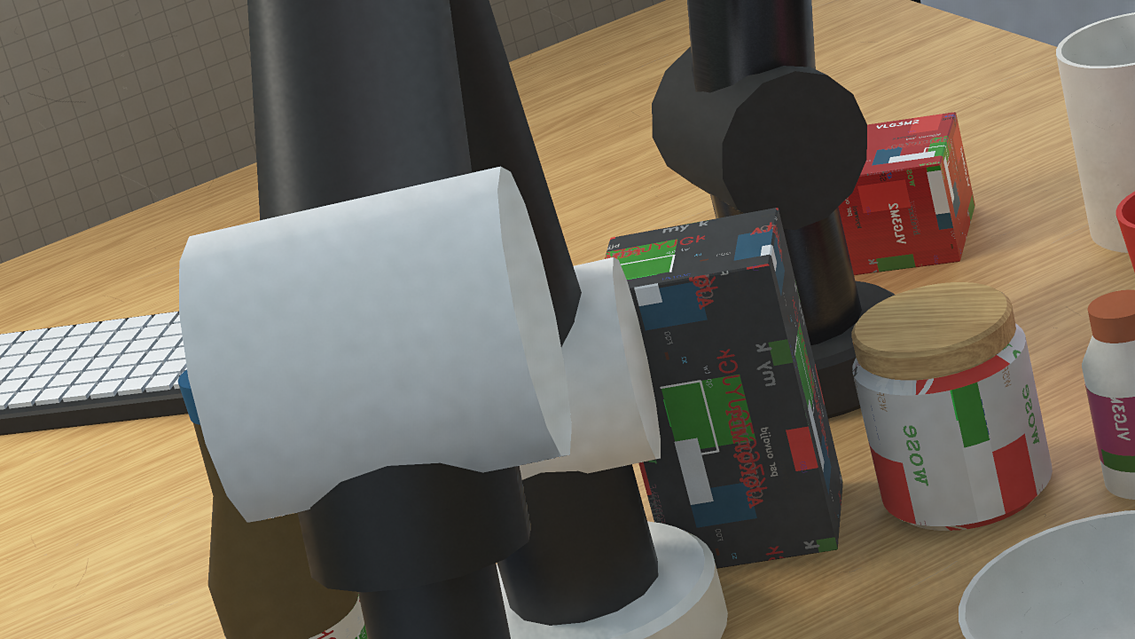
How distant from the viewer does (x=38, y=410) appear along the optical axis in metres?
1.809

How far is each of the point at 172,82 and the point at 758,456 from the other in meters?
0.847

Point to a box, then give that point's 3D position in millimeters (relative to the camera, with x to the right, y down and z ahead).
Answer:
[732, 390], at (79, 34, 1402)

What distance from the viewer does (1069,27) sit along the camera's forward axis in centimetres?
420.6

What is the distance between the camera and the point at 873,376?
140.6 centimetres

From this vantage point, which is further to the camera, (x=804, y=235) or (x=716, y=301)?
(x=804, y=235)

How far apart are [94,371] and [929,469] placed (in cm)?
63.8

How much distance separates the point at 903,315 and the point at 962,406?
6.1 cm

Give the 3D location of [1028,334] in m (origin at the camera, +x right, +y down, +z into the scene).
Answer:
(0.250, 0.008, 1.597)

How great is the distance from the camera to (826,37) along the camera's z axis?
2.118 meters

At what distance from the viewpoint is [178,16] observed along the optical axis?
2124 mm

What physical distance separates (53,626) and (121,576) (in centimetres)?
5.2

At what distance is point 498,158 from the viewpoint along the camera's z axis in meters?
1.232

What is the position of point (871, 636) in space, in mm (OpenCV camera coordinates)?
(139, 145, 1351)

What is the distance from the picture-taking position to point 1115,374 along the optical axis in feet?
4.528

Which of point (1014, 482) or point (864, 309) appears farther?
point (864, 309)

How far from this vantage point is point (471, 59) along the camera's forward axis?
1.202 meters

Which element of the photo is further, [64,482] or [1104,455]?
[64,482]
